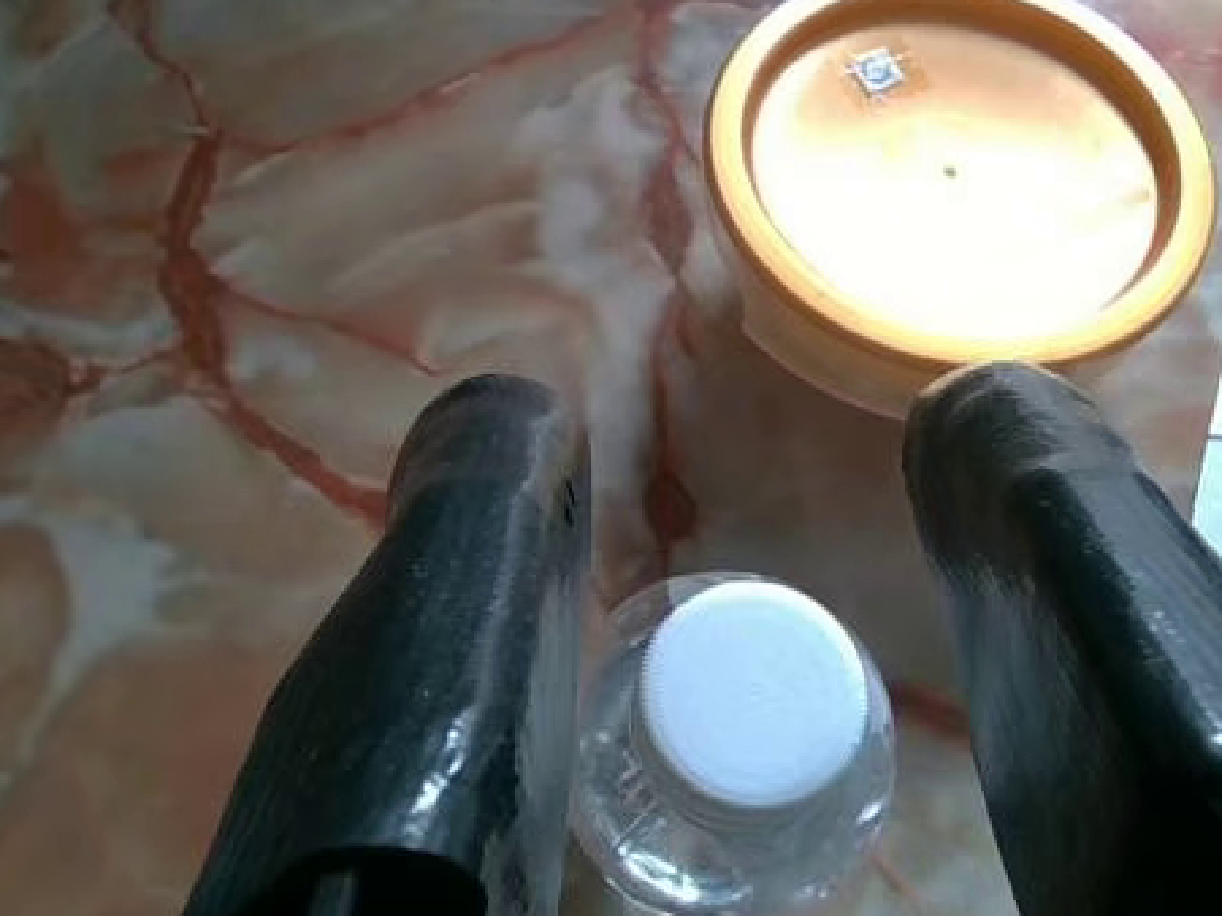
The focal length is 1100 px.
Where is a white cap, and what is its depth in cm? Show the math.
Pixel: (754, 676)
Edges: (672, 615), (833, 776)
Size in pixels = sqrt((833 - 672)**2 + (776 - 615)**2) = 228 px
Physical size ~ 2.7 cm
Depth = focal length * physical size / size in pixels = 1100 * 2.7 / 228 = 13.0 cm
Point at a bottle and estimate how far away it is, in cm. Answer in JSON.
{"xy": [735, 752], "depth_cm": 12.9}
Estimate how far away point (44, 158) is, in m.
0.337
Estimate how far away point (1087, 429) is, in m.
0.087
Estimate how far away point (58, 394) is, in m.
0.300
